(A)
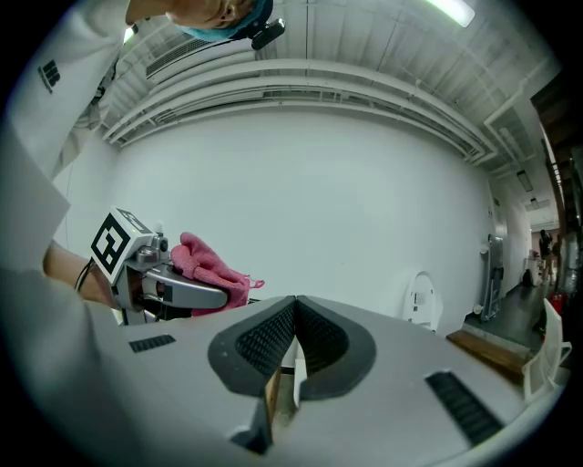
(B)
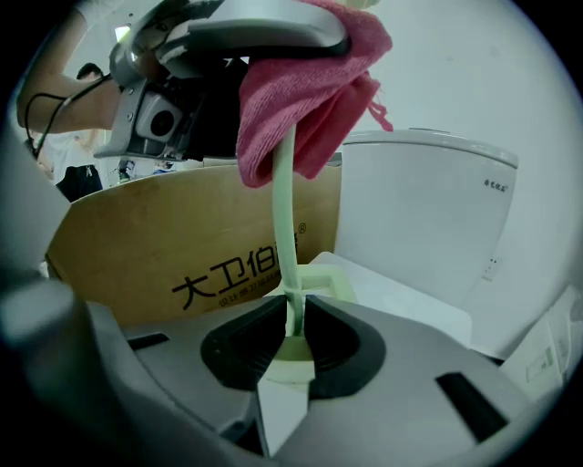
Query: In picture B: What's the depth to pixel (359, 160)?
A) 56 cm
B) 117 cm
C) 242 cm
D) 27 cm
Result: D)
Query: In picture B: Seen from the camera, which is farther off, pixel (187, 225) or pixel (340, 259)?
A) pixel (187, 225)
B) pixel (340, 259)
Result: B)
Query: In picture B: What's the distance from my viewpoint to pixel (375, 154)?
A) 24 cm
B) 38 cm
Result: A)
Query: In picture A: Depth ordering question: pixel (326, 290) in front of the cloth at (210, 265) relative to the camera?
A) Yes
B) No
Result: B)
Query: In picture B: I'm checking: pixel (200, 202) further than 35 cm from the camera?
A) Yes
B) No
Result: B)
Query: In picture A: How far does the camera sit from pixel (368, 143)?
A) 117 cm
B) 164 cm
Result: A)
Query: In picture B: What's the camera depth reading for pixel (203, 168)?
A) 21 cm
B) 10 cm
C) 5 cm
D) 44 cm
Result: A)
